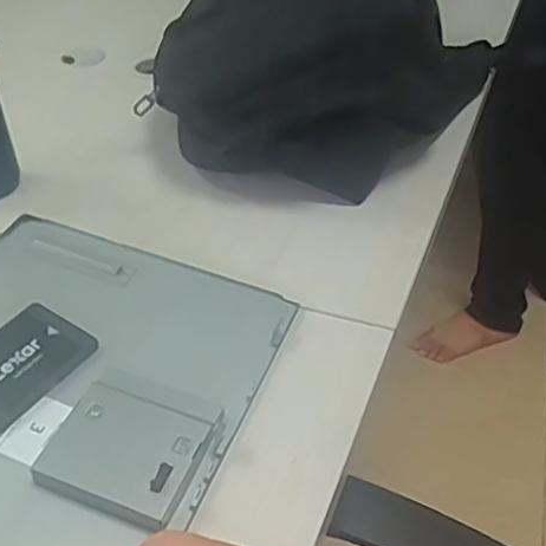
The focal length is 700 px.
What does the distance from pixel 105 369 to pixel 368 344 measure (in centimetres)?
20.4

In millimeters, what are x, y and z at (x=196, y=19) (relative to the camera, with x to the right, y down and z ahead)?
(-86, -286, 790)

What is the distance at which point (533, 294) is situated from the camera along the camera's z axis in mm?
1699

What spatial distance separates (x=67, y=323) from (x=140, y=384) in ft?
0.28

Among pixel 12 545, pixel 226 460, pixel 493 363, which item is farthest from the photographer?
pixel 493 363

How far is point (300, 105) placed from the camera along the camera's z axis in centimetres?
62.9

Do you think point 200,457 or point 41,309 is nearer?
point 200,457

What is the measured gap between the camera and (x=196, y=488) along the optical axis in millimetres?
446

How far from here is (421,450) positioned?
55.84 inches

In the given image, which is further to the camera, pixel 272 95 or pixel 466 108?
pixel 466 108

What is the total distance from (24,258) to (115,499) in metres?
0.25

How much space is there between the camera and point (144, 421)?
47.0 centimetres

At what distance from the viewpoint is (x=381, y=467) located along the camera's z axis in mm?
1391

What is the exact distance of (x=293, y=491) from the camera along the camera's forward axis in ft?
1.51

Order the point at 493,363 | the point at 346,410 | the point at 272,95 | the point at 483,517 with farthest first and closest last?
the point at 493,363 → the point at 483,517 → the point at 272,95 → the point at 346,410

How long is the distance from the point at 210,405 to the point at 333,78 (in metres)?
0.31

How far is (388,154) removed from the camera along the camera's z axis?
27.37 inches

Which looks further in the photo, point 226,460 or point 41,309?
point 41,309

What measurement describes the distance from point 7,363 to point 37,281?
87 millimetres

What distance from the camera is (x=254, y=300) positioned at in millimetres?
574

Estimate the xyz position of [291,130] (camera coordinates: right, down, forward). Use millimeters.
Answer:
(17, -131, 645)

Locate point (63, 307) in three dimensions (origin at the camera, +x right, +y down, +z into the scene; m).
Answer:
(-0.166, 0.028, 0.549)

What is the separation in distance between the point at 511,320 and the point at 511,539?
1.552 ft
